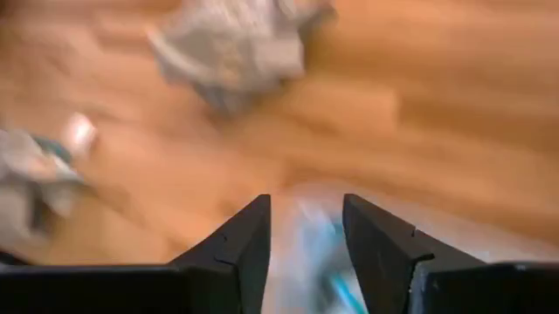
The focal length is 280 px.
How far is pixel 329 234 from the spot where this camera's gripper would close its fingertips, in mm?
201

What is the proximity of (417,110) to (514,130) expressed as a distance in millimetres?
87

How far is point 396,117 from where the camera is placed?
29.3cm

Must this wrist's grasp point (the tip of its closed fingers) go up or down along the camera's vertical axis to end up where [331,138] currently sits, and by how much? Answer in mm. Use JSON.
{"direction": "up", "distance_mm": 40}

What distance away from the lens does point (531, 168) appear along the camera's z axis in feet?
0.850

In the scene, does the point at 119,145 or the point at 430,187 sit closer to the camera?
the point at 430,187

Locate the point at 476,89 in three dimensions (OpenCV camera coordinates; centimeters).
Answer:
(18.8, -6.8, 27.7)

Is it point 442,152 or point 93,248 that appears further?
point 93,248

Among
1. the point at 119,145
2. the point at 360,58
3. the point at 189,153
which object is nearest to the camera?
the point at 360,58

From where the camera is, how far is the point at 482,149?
10.65 inches

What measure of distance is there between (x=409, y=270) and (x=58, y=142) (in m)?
0.488

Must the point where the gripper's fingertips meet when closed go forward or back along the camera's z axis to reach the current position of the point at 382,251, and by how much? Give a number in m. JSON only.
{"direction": "back", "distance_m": 0.036}

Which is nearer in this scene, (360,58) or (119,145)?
(360,58)

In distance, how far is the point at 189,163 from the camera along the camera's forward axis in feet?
1.134

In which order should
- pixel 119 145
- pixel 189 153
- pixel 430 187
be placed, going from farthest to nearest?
pixel 119 145 > pixel 189 153 > pixel 430 187

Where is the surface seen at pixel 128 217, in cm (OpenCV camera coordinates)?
(-20.1, 7.6, 36.0)

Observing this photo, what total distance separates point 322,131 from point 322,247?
0.408ft

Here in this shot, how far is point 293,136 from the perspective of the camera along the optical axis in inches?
12.48

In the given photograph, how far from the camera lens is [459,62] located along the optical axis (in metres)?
0.283

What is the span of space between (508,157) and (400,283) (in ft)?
0.897

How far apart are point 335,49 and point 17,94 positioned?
481mm

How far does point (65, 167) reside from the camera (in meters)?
0.375

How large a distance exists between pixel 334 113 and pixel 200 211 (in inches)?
7.61

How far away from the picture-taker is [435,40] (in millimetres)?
290

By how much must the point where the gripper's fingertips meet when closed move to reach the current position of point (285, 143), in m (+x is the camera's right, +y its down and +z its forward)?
(-0.011, -0.035, 0.210)

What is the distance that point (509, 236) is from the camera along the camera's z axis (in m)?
0.258

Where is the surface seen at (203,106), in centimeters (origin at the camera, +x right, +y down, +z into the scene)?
(-10.2, -6.4, 34.9)
